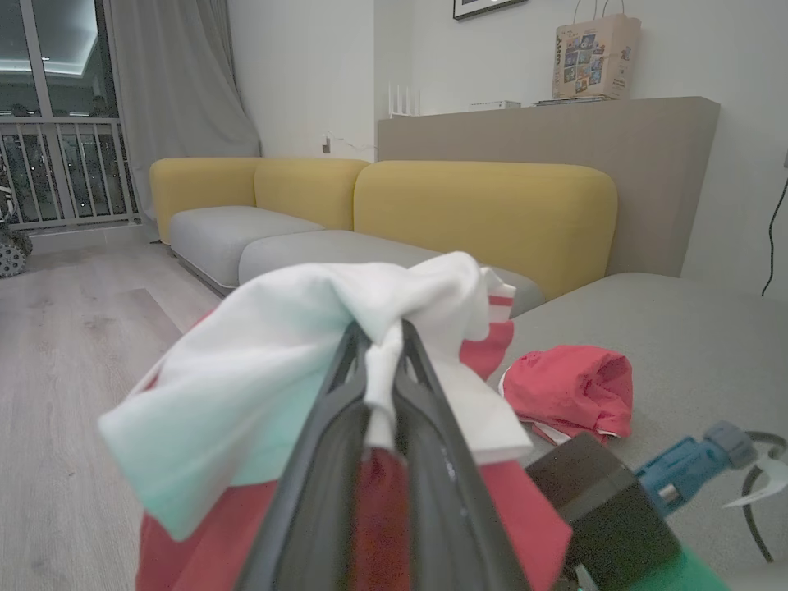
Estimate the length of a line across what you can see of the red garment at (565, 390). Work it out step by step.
Physical size ≈ 16.0 cm
Opposite edges: (503, 385), (632, 396)
Size in pixels = √((632 − 503)² + (396 − 385)²) = 129 px
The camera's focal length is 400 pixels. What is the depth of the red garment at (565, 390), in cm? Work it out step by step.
Distance = focal length × physical size ÷ size in pixels = 400 × 16.0 ÷ 129 = 49.6 cm
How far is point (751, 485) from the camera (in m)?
0.434
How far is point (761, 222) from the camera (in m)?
1.204
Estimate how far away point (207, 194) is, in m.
2.663
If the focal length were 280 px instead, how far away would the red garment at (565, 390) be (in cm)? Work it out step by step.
Distance = focal length × physical size ÷ size in pixels = 280 × 16.0 ÷ 129 = 34.7 cm
